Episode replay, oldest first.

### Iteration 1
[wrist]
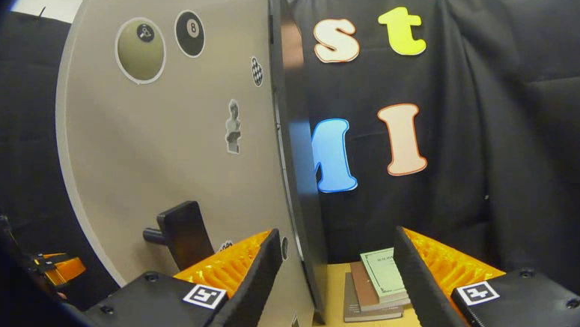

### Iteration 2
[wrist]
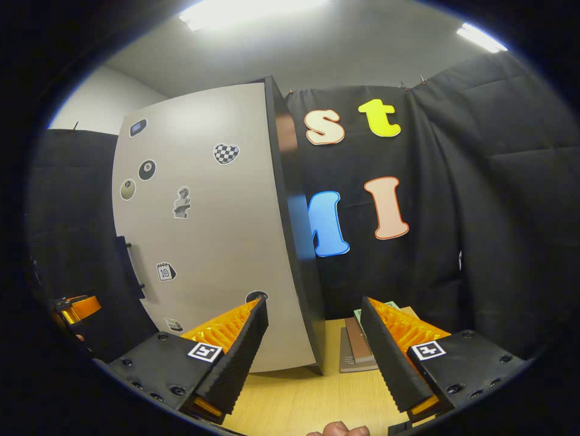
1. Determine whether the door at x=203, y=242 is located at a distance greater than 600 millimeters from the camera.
no
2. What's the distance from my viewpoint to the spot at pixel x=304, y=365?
345 millimeters
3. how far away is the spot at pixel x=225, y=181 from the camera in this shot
319 millimeters
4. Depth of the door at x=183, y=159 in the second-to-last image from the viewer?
169 millimeters
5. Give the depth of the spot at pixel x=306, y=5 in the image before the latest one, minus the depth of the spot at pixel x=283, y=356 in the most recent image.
472 millimeters
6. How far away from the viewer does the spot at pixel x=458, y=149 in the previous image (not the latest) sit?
760 millimeters
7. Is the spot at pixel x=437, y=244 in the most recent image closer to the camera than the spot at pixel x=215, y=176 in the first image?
no
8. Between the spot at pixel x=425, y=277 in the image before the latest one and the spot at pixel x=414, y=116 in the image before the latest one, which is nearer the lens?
the spot at pixel x=425, y=277 in the image before the latest one
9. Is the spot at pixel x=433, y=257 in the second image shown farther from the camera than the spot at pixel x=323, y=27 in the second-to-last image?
no
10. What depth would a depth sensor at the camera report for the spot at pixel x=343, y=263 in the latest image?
774 millimeters
